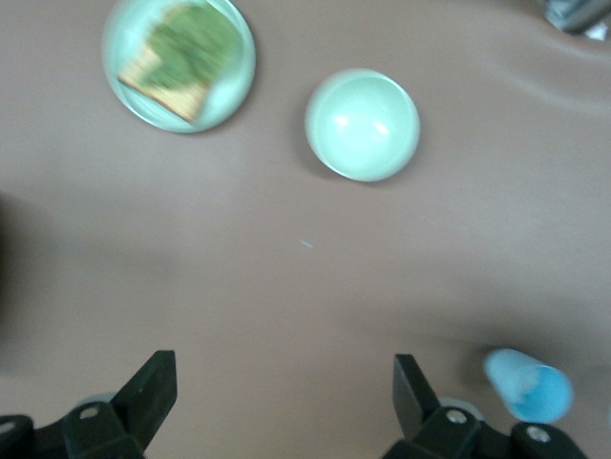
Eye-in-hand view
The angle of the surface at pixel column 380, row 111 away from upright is 65 deg.
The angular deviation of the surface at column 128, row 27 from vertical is 74 deg.
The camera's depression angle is 86 deg.
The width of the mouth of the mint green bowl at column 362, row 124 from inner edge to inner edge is 5.2 inches.
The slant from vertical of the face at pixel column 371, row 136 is 86 deg.
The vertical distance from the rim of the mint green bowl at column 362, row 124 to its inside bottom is 1.3 inches.
